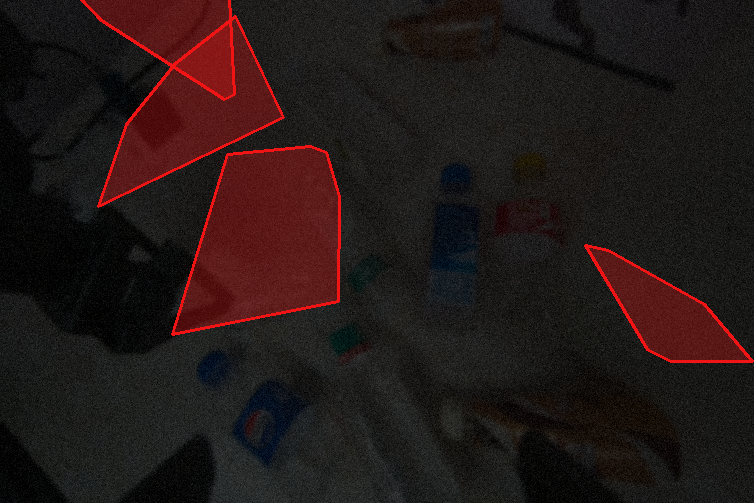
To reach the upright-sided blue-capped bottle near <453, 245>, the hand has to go right.
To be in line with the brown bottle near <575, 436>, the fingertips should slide 6.2 inches right.
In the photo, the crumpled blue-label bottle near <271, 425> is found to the left of the gripper.
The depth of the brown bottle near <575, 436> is 9.2 inches.
